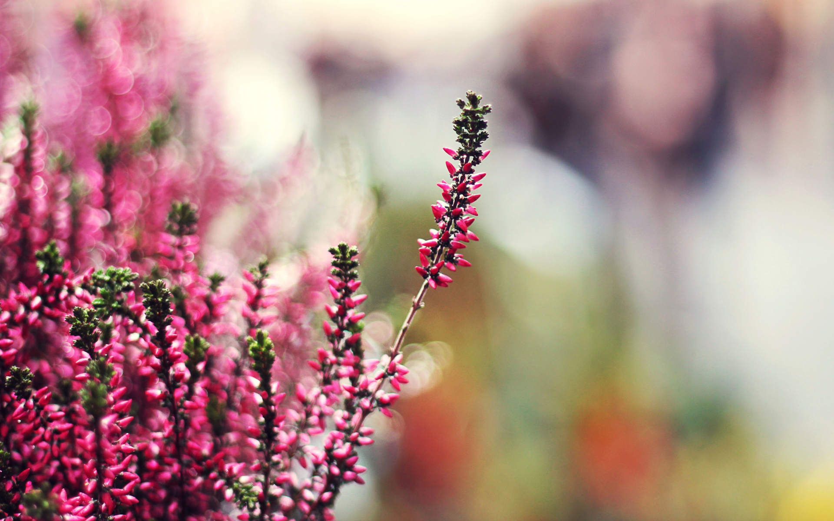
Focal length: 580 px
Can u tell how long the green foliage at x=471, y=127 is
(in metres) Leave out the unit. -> 0.018
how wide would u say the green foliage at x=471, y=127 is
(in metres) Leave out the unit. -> 0.008
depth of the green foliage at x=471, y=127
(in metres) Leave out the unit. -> 0.140
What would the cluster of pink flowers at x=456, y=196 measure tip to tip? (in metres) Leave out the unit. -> 0.048
